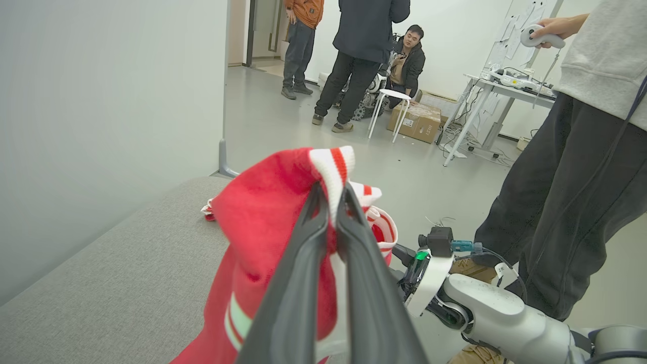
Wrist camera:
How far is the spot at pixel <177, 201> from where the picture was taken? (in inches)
roughly 23.8 in
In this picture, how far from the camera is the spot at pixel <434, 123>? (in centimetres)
roughly 322.3 cm
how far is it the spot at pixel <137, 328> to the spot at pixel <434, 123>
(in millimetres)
roughly 3484 mm
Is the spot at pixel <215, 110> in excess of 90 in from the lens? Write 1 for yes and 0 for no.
0
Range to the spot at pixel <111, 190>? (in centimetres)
roughly 72.4 cm
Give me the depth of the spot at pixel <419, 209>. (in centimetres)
roughly 187.6 cm
